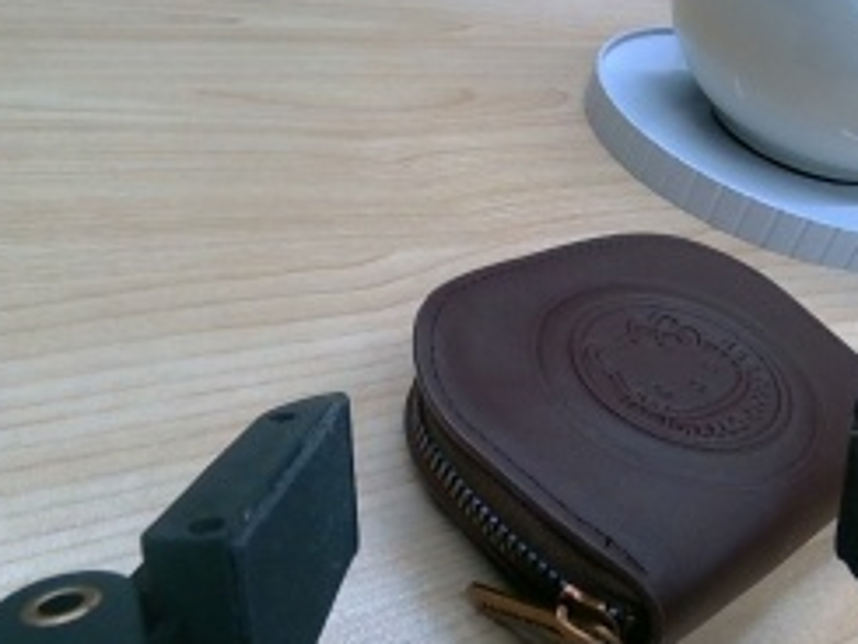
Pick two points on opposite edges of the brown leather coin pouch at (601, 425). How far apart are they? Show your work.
True size ≈ 8.5 cm
Opposite edges: (439, 288), (770, 569)
Size in the image = √((770 − 439)² + (569 − 288)²) = 434 px
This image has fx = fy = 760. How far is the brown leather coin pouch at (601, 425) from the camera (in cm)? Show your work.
Distance = focal length × true size ÷ size in the image = 760 × 8.5 ÷ 434 = 14.9 cm
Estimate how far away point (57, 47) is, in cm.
25.0
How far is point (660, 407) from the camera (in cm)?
15.1
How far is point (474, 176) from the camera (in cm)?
25.3
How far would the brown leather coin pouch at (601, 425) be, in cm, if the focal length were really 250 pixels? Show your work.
Distance = focal length × true size ÷ size in the image = 250 × 8.5 ÷ 434 = 4.9 cm
